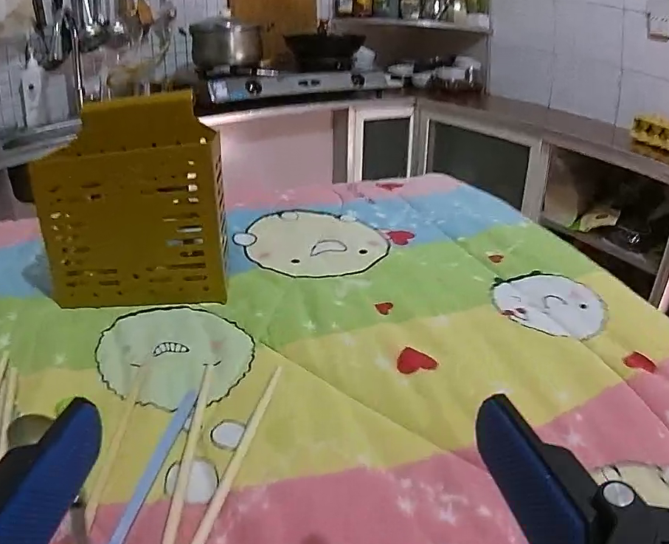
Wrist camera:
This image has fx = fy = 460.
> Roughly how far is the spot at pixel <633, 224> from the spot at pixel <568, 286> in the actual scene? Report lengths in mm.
Just about 1171 mm.
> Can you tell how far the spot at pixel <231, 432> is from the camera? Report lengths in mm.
The spot at pixel <231, 432> sits about 241 mm away.
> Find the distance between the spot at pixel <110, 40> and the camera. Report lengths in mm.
Approximately 1319 mm.
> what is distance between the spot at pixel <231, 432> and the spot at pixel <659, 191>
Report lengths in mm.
Somewhere around 1635 mm.
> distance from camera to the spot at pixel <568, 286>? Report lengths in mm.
358 mm or so.
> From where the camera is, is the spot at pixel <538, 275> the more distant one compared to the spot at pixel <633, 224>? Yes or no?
no
